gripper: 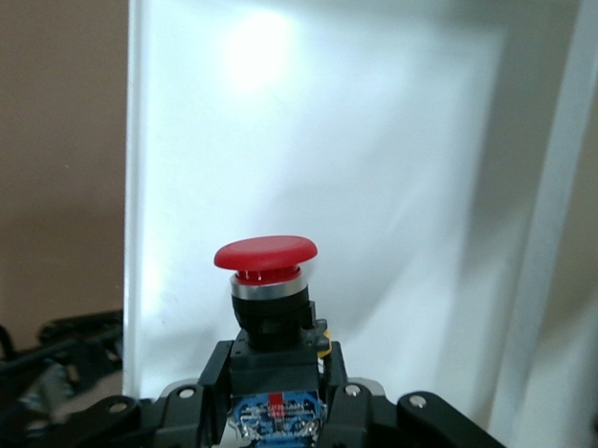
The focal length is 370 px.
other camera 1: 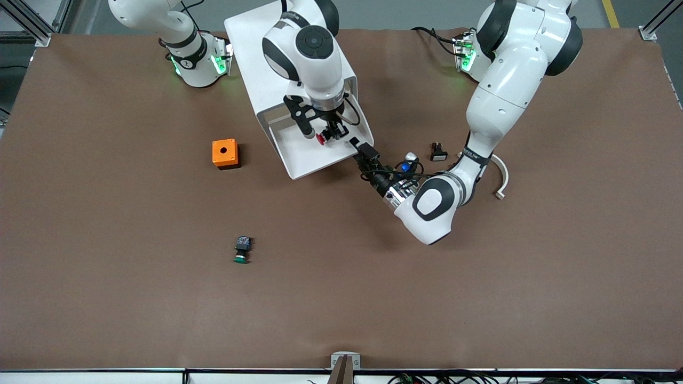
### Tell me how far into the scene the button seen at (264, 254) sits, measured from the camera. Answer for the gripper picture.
approx. 0.133 m

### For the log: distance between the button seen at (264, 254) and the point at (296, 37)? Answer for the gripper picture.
approx. 0.119 m

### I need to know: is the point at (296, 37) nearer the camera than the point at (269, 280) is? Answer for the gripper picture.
no

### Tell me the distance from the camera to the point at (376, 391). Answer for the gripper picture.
approx. 0.122 m

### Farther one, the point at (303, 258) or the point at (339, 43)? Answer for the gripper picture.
the point at (339, 43)

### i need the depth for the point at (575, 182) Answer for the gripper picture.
approx. 0.183 m

